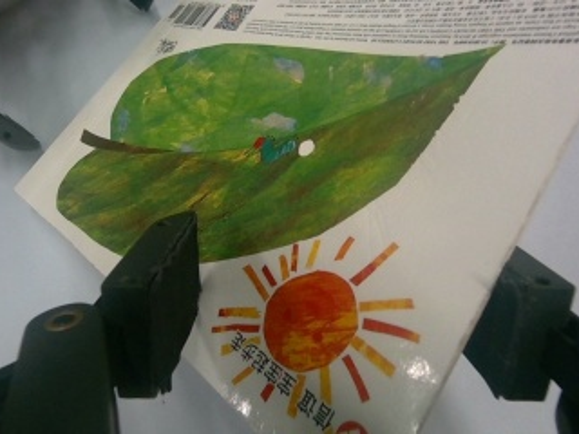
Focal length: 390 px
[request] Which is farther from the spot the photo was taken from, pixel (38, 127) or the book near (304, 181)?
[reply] Pixel (38, 127) lies farther out.
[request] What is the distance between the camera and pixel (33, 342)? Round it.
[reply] Close to 6 centimetres.
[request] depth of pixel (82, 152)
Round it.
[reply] It's 18 centimetres away.
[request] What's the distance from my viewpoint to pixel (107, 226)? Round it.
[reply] Somewhere near 16 centimetres.
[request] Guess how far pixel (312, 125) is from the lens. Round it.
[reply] About 12 centimetres from the camera.
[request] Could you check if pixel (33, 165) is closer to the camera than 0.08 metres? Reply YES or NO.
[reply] NO
